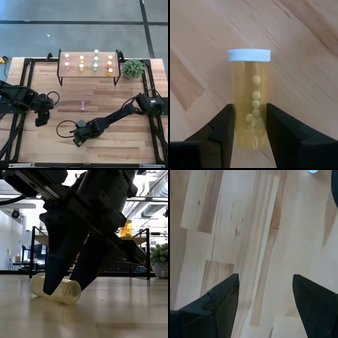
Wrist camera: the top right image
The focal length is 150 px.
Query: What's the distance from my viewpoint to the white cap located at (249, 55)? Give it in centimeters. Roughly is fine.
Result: Approximately 9 cm.
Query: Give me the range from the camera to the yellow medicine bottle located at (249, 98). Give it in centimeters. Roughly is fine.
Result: The camera is 10 cm from the yellow medicine bottle located at (249, 98).
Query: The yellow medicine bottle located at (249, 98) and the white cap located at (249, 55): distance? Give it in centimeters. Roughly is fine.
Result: I'd say 3 cm.
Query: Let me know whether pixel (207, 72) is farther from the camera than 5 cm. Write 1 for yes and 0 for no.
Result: 1
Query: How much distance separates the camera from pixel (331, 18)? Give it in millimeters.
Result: Pixel (331, 18) sits about 83 mm away.
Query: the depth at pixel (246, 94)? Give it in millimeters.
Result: Its depth is about 95 mm.
